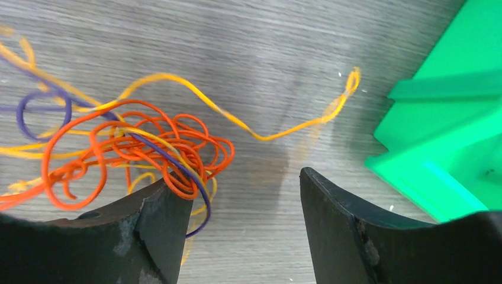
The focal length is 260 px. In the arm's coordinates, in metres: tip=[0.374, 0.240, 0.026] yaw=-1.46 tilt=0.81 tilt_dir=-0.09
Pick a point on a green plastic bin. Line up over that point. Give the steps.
Green plastic bin: pixel (438, 132)
Going straight down, the gripper lands at: (243, 167)
Error right in the image ≈ 0.083 m
Error up in the image ≈ 0.025 m
Image right, in the arm's axes = (cos(yaw), sin(yaw)) = (cos(-1.46), sin(-1.46)) = (0.111, -0.994)
Image up, in the arm's axes = (-sin(yaw), cos(yaw)) = (0.994, 0.111)
Move = error right · image right + error up · image up = 0.083 · (0.111, -0.994) + 0.025 · (0.994, 0.111) = (0.034, -0.080) m
New position = tip + move = (0.374, 0.240) + (0.034, -0.080) = (0.408, 0.160) m
Distance to move = √(0.034² + (-0.080)²) = 0.087 m
Lined up already (within 0.02 m)? 0.087 ≥ 0.02, so no
